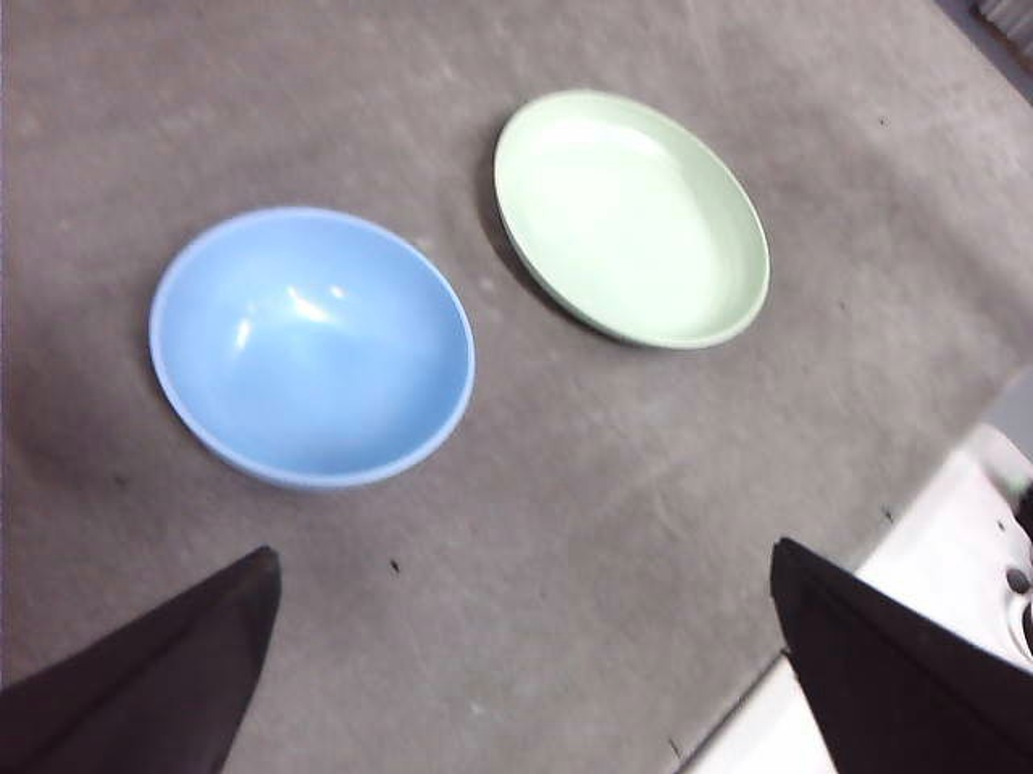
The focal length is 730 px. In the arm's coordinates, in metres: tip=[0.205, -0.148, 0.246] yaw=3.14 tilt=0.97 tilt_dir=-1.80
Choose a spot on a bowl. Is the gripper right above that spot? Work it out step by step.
Bowl: at (313, 342)
Going straight down, the gripper lands at: (362, 742)
Gap right in the image ≈ -0.047 m
Gap up in the image ≈ 0.177 m
Image right, in the arm's axes = (cos(yaw), sin(yaw)) = (cos(3.14), sin(3.14)) = (-1.000, 0.002)
Image up, in the arm's axes = (-sin(yaw), cos(yaw)) = (-0.002, -1.000)
Move = gap right × image right + gap up × image up = -0.047 × (-1.000, 0.002) + 0.177 × (-0.002, -1.000) = (0.047, -0.177) m
Goal = tip + move = (0.205, -0.148) + (0.047, -0.177) = (0.252, -0.325) m
Distance to move = √(0.047² + (-0.177)²) = 0.183 m
Lined up (within 0.02 m)? 0.183 ≥ 0.02, so no
